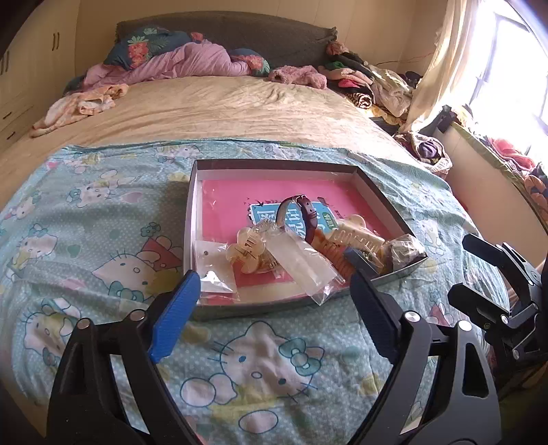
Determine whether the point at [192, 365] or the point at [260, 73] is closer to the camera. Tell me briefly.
Should be the point at [192, 365].
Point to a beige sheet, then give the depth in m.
[223, 106], 0.624 m
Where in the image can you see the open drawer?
I don't see the open drawer anywhere in the frame.
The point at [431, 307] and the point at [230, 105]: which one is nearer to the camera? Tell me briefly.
It's the point at [431, 307].
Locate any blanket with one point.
[103, 240]
